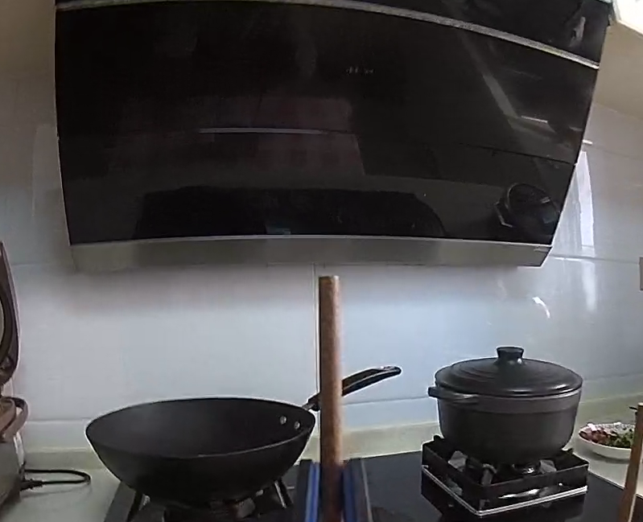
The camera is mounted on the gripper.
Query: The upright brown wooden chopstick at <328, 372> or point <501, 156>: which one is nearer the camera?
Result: the upright brown wooden chopstick at <328, 372>
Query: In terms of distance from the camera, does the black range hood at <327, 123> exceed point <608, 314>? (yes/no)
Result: no
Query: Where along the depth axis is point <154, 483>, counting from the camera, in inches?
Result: 20.5in
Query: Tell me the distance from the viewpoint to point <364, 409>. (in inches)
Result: 38.2in
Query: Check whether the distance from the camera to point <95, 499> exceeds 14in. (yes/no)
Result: yes
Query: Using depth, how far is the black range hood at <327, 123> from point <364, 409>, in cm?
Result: 56.3cm
